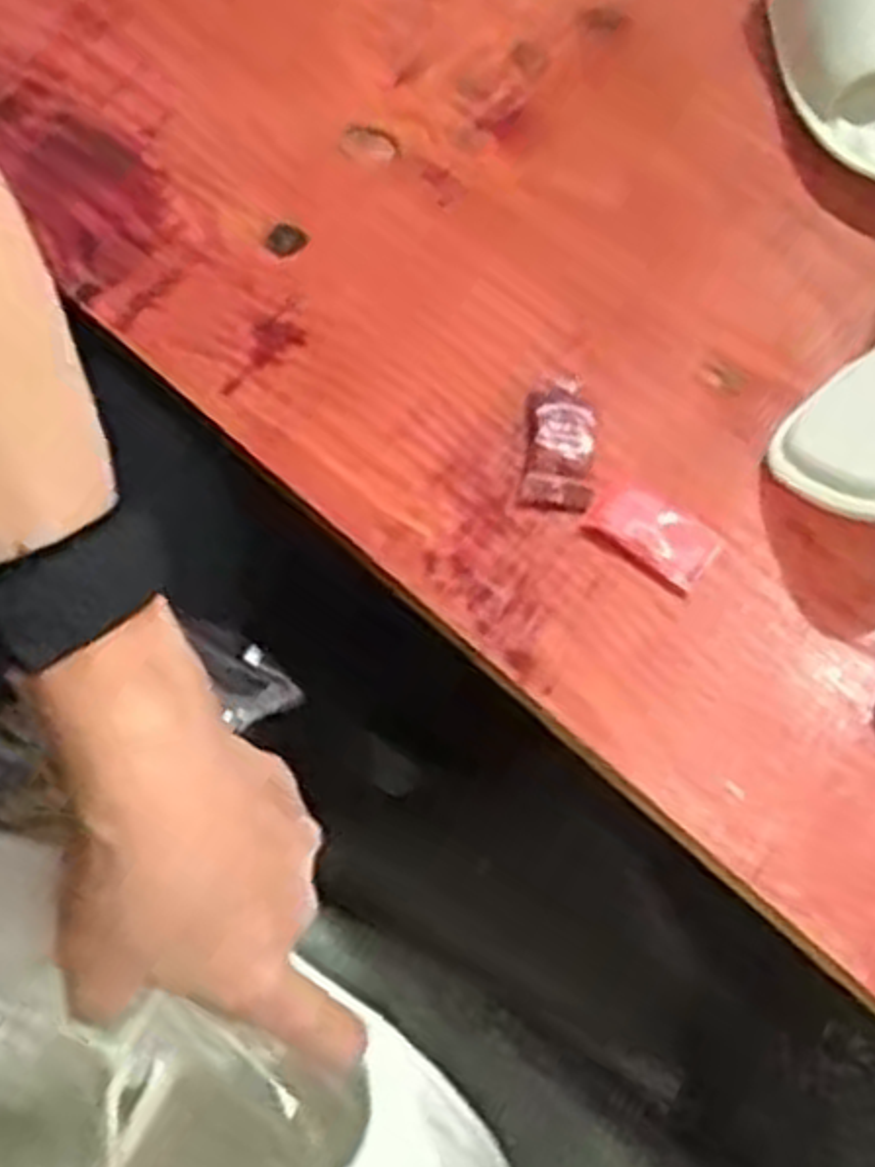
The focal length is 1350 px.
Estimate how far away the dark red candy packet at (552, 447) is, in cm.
44.3
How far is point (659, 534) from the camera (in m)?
0.42
